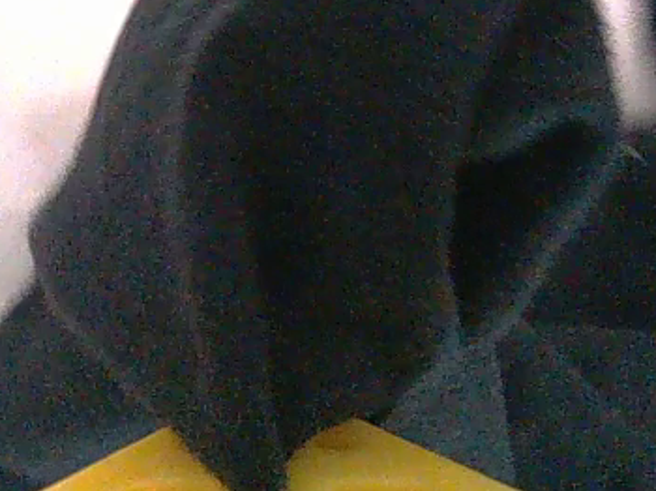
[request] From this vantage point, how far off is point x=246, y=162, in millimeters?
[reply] 73 millimeters.
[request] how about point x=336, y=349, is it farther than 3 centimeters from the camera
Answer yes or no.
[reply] Yes.
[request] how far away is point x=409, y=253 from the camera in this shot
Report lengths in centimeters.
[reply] 7.8 centimeters.
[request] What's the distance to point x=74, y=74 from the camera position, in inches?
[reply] 7.7 inches.
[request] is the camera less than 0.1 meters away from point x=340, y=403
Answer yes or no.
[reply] Yes.
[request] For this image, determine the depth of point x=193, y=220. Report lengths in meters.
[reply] 0.070 meters.
